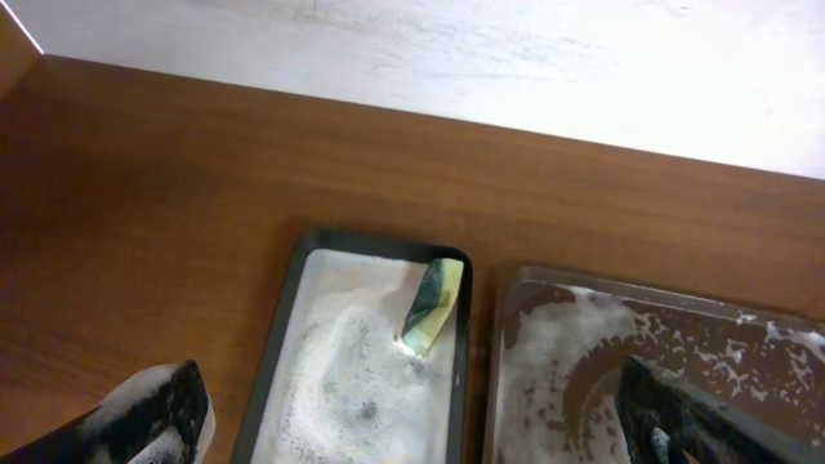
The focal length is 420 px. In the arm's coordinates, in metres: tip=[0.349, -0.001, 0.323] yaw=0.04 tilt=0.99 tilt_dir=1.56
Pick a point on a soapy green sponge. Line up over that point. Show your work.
Soapy green sponge: pixel (436, 295)
Where the gripper would land: (382, 454)
Gap right in the picture: about 0.046 m
Gap up in the picture: about 0.137 m
Picture right, in the arm's axes = (cos(yaw), sin(yaw)) = (cos(0.04), sin(0.04)) = (0.999, 0.040)
Picture up, in the arm's axes = (-sin(yaw), cos(yaw)) = (-0.040, 0.999)
Move = gap right * picture right + gap up * picture up = 0.046 * (0.999, 0.040) + 0.137 * (-0.040, 0.999) = (0.040, 0.139) m
New position = tip + move = (0.349, -0.001) + (0.040, 0.139) = (0.389, 0.138) m
Distance to move = sqrt(0.040^2 + 0.139^2) = 0.145 m
Lined up already (within 0.02 m)? 0.145 >= 0.02, so no
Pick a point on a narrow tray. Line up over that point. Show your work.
Narrow tray: pixel (337, 240)
Where the gripper would land: (382, 454)
Gap right in the picture: about -0.061 m
Gap up in the picture: about 0.209 m
Picture right, in the arm's axes = (cos(yaw), sin(yaw)) = (cos(0.04), sin(0.04)) = (0.999, 0.040)
Picture up, in the arm's axes = (-sin(yaw), cos(yaw)) = (-0.040, 0.999)
Move = gap right * picture right + gap up * picture up = -0.061 * (0.999, 0.040) + 0.209 * (-0.040, 0.999) = (-0.069, 0.206) m
New position = tip + move = (0.349, -0.001) + (-0.069, 0.206) = (0.280, 0.205) m
Distance to move = sqrt((-0.069)^2 + 0.206^2) = 0.217 m
Lined up already (within 0.02 m)? 0.217 >= 0.02, so no
